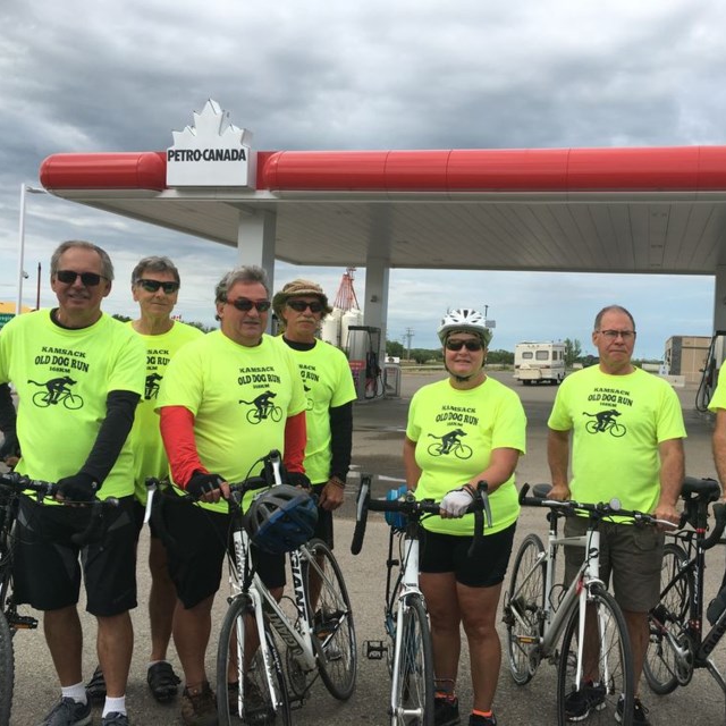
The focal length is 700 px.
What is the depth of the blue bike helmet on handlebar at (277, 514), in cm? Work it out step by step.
Opposite edges: (245, 518), (317, 518)
Real size ≈ 28.7 cm
Apparent size = 317 − 245 = 72 px
Distance from the camera = focal length × real size ÷ apparent size = 700 × 28.7 ÷ 72 = 279.0 cm
